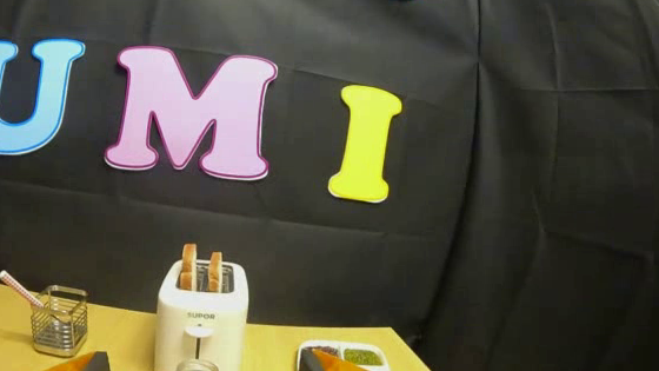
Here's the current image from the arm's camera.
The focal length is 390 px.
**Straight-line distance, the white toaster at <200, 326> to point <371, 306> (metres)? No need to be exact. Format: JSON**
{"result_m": 0.59}

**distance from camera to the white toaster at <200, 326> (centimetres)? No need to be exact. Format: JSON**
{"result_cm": 44}

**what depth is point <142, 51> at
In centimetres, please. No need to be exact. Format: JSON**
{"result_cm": 73}

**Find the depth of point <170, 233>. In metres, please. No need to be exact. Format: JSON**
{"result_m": 0.75}

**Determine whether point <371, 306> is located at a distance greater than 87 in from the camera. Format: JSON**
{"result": false}

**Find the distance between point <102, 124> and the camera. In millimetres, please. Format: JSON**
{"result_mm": 703}

